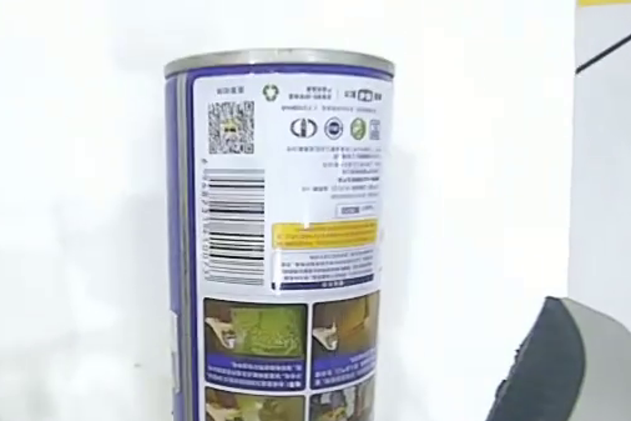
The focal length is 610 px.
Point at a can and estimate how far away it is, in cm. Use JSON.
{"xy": [272, 138], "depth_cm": 14.7}
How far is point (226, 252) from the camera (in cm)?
15.8
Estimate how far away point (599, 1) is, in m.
0.717
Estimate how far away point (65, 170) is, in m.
0.216
